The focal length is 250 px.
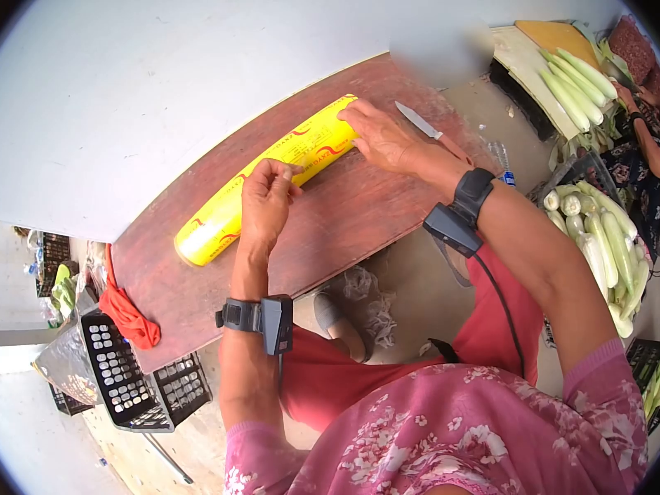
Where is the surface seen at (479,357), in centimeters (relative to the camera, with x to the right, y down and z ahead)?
(23.5, 17.1, 32.0)

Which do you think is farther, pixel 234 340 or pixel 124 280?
pixel 124 280

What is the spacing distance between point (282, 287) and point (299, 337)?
0.318 feet

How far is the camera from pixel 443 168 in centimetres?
26.0

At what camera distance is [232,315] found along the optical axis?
0.906 feet

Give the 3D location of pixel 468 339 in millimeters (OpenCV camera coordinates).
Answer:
(220, 144, 338)

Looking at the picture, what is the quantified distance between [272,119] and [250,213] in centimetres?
32.9

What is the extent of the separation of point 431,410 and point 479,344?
160 mm

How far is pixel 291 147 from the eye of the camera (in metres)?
0.385

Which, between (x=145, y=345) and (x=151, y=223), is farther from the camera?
(x=151, y=223)

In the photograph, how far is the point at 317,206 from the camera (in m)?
0.455

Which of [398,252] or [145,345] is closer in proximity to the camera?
[145,345]

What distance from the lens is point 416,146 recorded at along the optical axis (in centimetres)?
28.3

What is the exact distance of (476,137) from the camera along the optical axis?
420 millimetres

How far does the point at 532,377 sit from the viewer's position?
28.9 cm

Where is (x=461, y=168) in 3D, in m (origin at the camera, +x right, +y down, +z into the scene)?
(0.150, -0.092, 0.253)

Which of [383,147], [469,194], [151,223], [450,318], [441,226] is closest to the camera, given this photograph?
[469,194]

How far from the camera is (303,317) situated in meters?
0.725

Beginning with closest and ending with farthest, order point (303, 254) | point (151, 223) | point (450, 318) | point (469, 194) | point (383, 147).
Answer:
point (469, 194)
point (383, 147)
point (303, 254)
point (151, 223)
point (450, 318)

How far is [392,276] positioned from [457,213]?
1.493 ft

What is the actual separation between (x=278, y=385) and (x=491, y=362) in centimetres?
31.6

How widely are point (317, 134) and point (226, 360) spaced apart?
1.161 ft

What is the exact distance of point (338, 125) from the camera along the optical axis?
15.21 inches
